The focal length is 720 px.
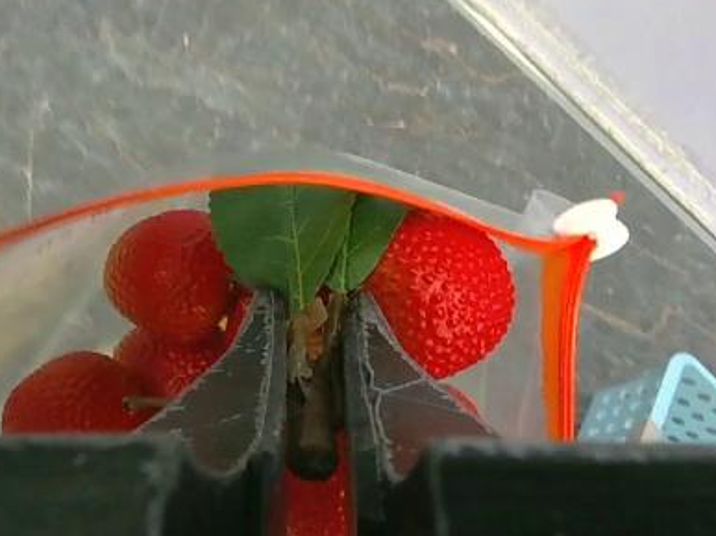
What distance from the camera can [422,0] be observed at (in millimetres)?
594

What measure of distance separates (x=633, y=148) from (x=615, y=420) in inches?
11.51

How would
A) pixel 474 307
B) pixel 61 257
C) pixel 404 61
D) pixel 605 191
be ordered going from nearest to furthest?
pixel 474 307 → pixel 61 257 → pixel 404 61 → pixel 605 191

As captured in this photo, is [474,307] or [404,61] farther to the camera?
[404,61]

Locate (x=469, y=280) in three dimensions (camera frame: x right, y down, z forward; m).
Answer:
(0.022, 0.002, 0.149)

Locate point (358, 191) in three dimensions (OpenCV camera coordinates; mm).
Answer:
(0, -16, 149)

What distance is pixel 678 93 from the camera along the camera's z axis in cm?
64.0

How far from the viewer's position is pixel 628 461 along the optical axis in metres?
0.034

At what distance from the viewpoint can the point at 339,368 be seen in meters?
0.101

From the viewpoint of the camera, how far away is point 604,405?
0.512 m

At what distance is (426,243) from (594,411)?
40.9 cm

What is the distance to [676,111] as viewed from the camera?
2.148 feet

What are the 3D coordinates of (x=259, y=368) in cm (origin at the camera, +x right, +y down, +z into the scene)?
(-1.4, 1.4, 10.0)

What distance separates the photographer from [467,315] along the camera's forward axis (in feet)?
0.485

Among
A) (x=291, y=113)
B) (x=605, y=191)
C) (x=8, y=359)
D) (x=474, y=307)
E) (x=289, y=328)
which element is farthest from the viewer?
(x=605, y=191)

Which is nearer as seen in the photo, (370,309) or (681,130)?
(370,309)

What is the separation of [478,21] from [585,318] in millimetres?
270

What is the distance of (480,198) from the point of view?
1.801ft

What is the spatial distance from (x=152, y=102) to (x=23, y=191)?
0.099 metres

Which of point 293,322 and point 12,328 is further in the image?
point 12,328

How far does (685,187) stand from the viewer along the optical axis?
0.684 m

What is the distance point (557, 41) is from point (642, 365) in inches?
11.50

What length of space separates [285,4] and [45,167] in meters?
0.223
